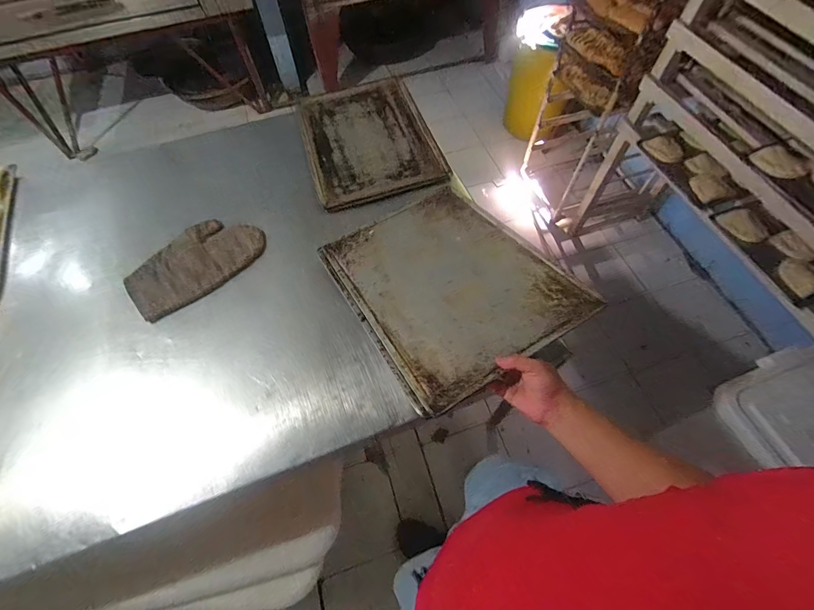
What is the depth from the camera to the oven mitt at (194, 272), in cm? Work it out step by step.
Edges: (138, 311), (255, 226)
Actual size parallel to the image plane ≈ 32.9 cm
Size in the image = sqrt((255 - 138)^2 + (311 - 226)^2) = 145 px
Focal length ≈ 360 px
Distance = focal length * actual size / size in the image = 360 * 32.9 / 145 = 81.7 cm
